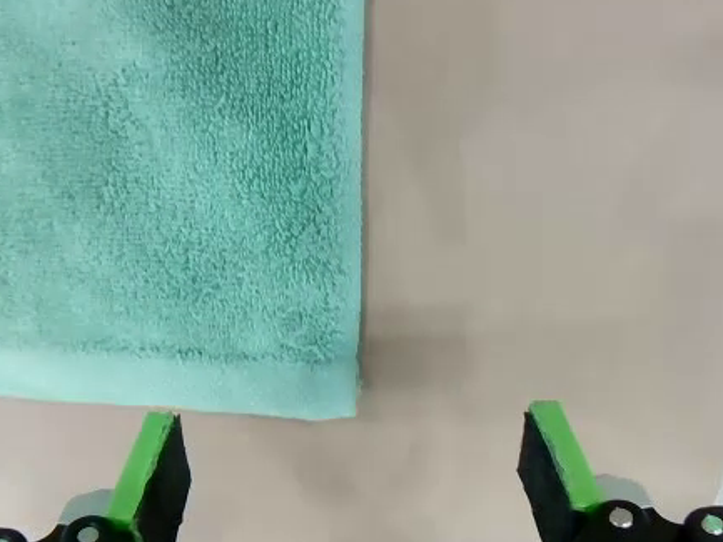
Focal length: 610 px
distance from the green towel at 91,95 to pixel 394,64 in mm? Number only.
87
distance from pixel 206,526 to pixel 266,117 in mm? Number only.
144
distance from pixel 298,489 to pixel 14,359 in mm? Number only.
107
